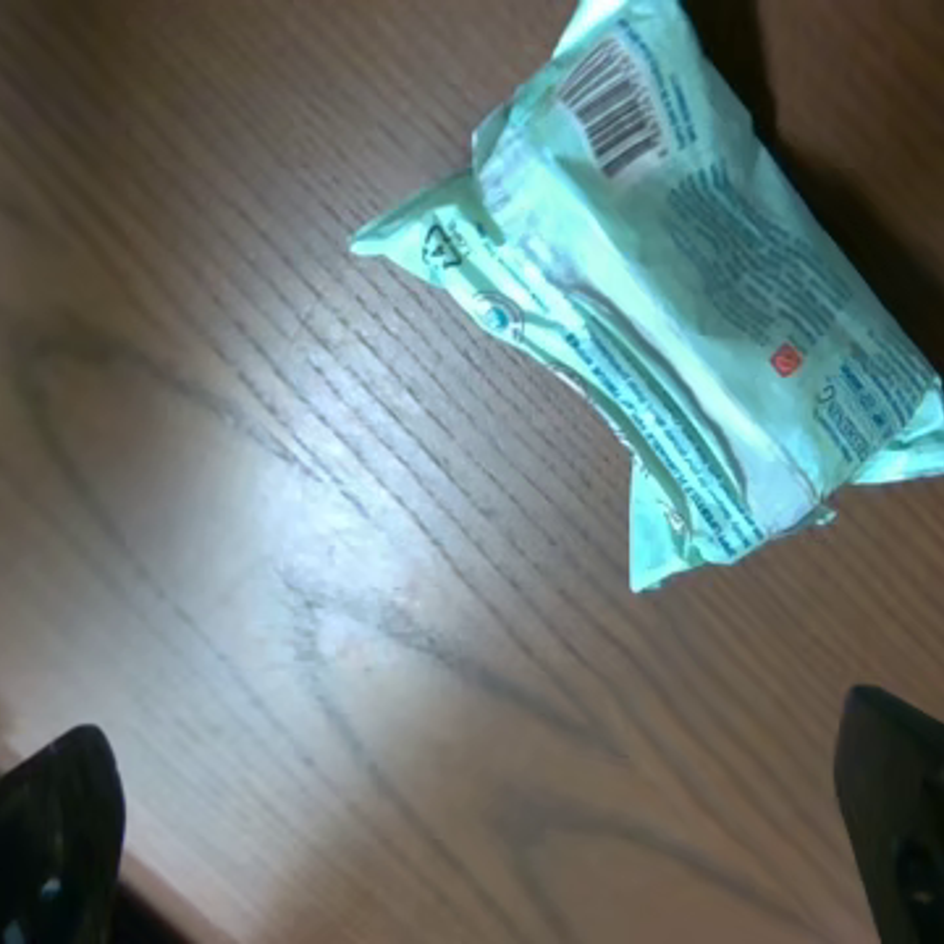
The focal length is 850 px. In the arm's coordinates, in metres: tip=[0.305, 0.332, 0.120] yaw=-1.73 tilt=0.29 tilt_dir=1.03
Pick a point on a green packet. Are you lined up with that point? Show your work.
Green packet: at (628, 247)
Spot straight below the gripper: (595, 449)
Error right in the image ~ 0.008 m
Error up in the image ~ 0.053 m
Image right, in the arm's axes = (cos(yaw), sin(yaw)) = (cos(-1.73), sin(-1.73)) = (-0.159, -0.987)
Image up, in the arm's axes = (-sin(yaw), cos(yaw)) = (0.987, -0.159)
Move = error right * image right + error up * image up = 0.008 * (-0.159, -0.987) + 0.053 * (0.987, -0.159) = (0.051, -0.016) m
Target = tip + move = (0.305, 0.332) + (0.051, -0.016) = (0.356, 0.316) m
Length of the move = sqrt(0.051**2 + (-0.016)**2) = 0.053 m
Lined up (within 0.02 m)? 0.053 >= 0.02, so no
